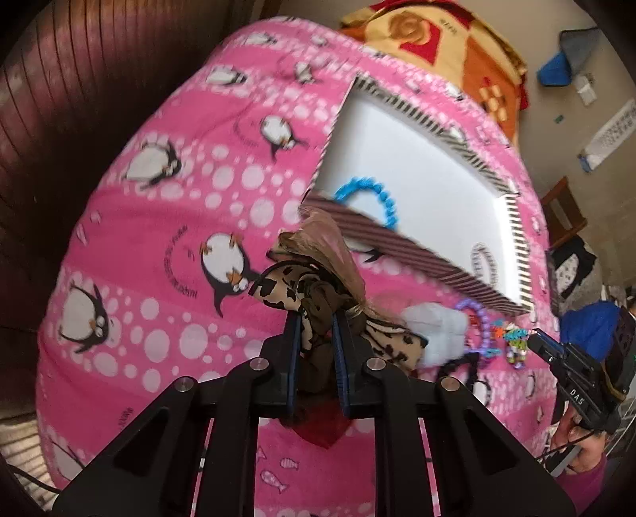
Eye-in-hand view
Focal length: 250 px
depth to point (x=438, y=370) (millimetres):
191
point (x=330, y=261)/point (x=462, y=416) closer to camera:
point (x=462, y=416)
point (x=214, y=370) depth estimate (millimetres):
134
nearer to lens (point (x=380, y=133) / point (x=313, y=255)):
point (x=313, y=255)
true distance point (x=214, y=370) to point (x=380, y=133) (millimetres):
299
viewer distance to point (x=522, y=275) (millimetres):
258
